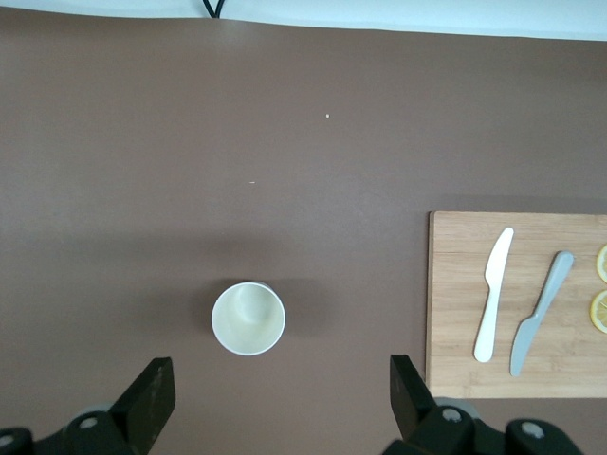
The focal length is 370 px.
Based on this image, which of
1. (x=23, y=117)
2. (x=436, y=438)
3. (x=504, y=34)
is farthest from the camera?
(x=504, y=34)

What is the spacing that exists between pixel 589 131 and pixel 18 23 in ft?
2.421

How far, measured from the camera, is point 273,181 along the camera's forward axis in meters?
0.461

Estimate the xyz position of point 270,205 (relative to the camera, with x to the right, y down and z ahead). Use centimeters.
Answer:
(-4.4, -3.0, 46.1)

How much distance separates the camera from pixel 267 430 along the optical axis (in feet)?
1.510

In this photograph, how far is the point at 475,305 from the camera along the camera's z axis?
0.461m

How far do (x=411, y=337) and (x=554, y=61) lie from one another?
0.411 meters

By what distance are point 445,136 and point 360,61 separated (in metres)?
0.145

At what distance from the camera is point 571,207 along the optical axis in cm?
48.1

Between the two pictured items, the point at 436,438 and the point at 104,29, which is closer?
the point at 436,438

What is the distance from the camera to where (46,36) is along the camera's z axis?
0.447 m

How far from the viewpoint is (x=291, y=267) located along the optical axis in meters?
0.463

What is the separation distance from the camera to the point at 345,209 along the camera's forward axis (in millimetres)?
466

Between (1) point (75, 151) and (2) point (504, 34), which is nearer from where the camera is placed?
(1) point (75, 151)

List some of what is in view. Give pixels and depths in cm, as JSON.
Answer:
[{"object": "grey knife", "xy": [541, 311], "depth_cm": 46.3}]

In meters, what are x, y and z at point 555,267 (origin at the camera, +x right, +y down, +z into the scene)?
(0.317, 0.049, 0.462)

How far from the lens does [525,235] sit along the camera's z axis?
0.464 m

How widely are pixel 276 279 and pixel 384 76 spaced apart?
294mm
